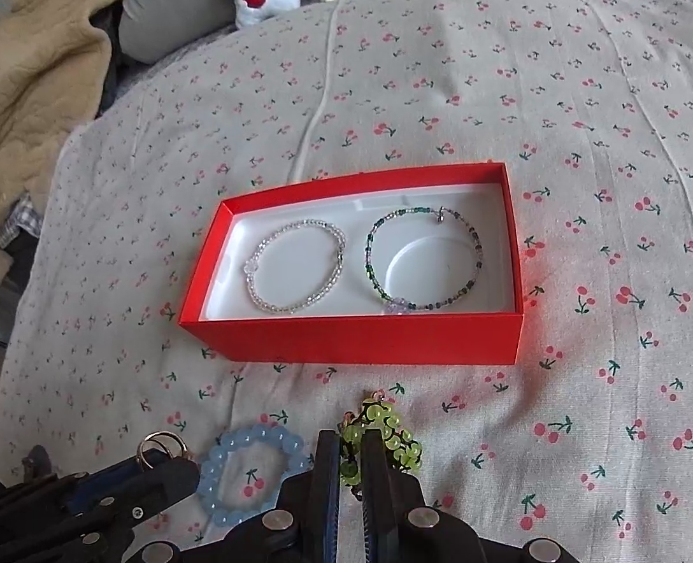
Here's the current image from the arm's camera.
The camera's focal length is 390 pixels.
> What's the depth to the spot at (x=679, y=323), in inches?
Its depth is about 6 in.
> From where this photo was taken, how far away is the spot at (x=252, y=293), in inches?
9 in.
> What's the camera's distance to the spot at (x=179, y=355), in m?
Around 0.26 m.
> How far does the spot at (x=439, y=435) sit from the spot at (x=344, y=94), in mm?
Close to 327 mm.
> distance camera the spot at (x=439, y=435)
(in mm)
Approximately 184 mm.
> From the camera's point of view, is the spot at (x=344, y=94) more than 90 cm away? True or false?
false
